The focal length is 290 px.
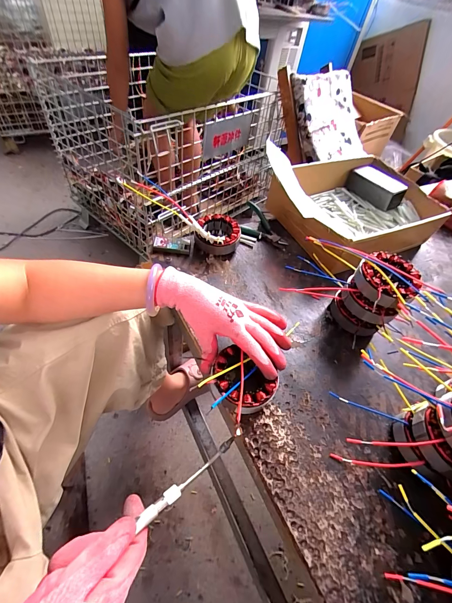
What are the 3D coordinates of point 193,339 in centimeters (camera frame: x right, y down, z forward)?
(-4.9, 5.7, 43.5)

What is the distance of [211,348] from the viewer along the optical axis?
0.380 m

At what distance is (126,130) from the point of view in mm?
831

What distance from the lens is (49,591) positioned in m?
0.201

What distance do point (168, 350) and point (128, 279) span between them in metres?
0.361

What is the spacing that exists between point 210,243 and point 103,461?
0.694m

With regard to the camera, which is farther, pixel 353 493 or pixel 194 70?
pixel 194 70

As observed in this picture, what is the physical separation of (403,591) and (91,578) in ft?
0.976

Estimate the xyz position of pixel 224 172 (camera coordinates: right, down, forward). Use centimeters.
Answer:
(-0.5, -53.4, 118.0)

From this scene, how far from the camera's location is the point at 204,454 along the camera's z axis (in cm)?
70.7

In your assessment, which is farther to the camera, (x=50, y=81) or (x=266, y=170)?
(x=266, y=170)

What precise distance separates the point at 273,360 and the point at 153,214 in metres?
0.824

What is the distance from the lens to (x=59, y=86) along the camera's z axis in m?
0.987

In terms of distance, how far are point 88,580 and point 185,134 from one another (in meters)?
1.008

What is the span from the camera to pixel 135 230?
114.3cm

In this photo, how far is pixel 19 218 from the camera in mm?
1395

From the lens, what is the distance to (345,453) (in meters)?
0.360

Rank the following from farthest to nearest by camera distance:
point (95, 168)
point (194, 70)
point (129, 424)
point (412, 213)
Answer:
point (95, 168), point (129, 424), point (194, 70), point (412, 213)

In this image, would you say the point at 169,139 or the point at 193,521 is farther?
the point at 169,139

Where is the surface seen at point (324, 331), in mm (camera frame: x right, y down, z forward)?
(164, 50, 476)

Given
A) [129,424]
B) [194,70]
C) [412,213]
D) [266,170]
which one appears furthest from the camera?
[266,170]

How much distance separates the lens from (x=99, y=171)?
1163mm

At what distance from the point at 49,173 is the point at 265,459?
183.9 centimetres
